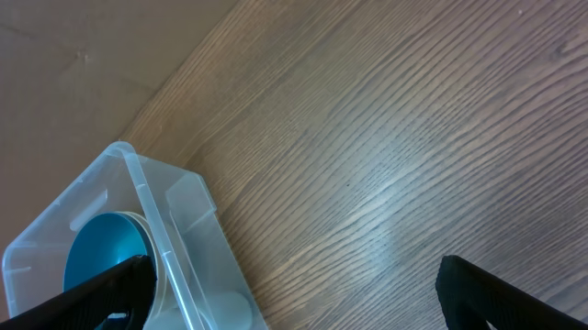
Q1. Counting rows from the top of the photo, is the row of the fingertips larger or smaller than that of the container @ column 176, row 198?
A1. The row number is larger for the fingertips.

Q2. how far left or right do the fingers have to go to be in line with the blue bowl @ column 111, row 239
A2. Maybe 26.5 cm left.

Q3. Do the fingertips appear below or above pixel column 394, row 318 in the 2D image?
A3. The fingertips appear above pixel column 394, row 318 in the 2D image.

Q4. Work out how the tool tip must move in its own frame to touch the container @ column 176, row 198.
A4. Shift 17.6 cm left, 16.5 cm down and 31.7 cm forward.

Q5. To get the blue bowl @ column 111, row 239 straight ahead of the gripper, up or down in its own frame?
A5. It's down.

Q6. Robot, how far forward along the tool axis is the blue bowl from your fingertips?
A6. About 27.4 cm, forward only.

